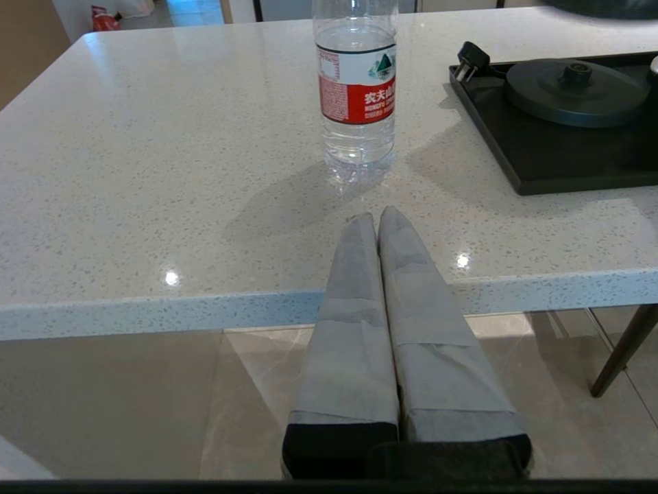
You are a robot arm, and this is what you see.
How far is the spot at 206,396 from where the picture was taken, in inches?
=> The depth is 48 in.
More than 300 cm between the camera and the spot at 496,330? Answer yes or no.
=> No.
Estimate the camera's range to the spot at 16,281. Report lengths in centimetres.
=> Roughly 35 cm.
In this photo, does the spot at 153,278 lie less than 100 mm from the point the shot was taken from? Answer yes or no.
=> No.
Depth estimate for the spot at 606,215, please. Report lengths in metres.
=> The depth is 0.36 m.
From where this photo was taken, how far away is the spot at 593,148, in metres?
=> It's roughly 0.42 m from the lens.
